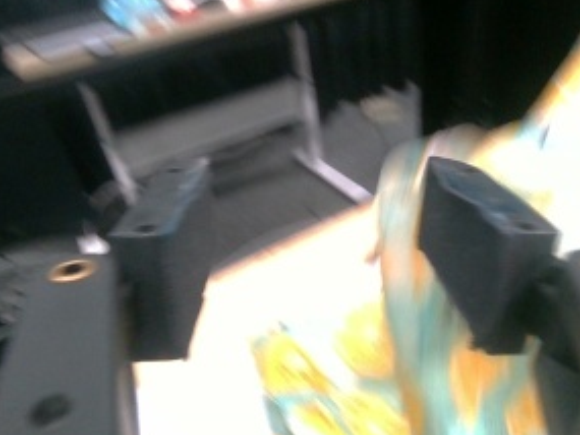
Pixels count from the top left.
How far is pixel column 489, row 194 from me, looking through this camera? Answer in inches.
Approx. 3.6 in.
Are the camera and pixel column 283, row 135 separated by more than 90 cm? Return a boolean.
True
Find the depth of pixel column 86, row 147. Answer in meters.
Approx. 1.452 m.
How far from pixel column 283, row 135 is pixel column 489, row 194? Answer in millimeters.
Approx. 2101 mm.
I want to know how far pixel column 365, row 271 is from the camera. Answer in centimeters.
Approx. 35.6 cm.
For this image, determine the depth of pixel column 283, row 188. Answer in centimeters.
Approx. 178.9 cm.
